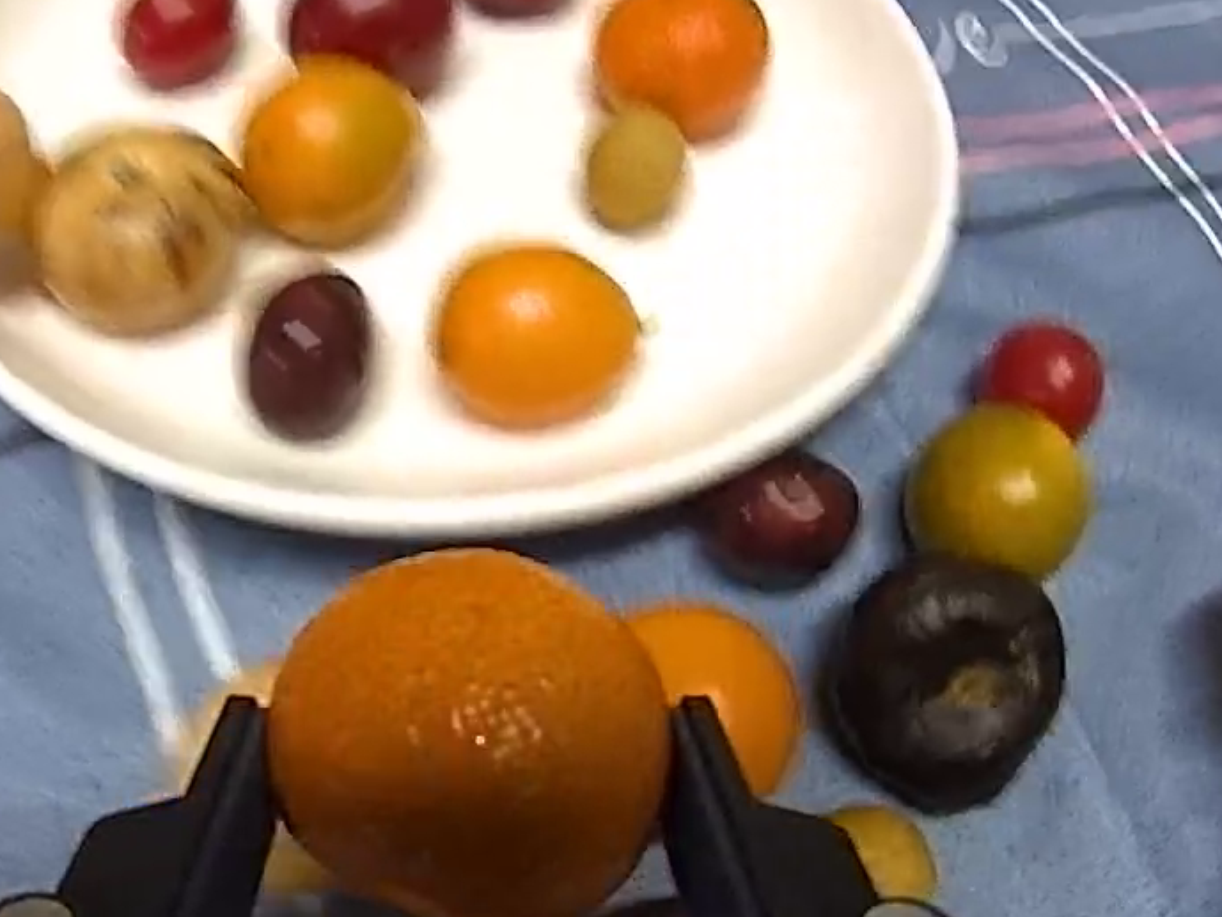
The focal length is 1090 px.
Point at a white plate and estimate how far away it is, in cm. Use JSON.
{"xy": [802, 249], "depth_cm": 24.3}
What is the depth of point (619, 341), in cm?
20.0
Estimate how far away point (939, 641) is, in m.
0.174
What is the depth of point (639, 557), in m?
0.211
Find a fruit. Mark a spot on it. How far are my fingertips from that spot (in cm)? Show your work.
Where the fingertips would meet: at (459, 725), depth ≈ 13.1 cm
Fruit: at (467, 729), depth ≈ 10.0 cm
Ahead = object depth - fingertip depth = 10.0 - 13.1 = -3.1 cm
Right of the fingertips ≈ 0.1 cm
Down from the fingertips ≈ -0.8 cm
Distance = sqrt(ahead^2 + right^2 + down^2) = sqrt((-3.1)^2 + 0.1^2 + (-0.8)^2) = 3.2 cm
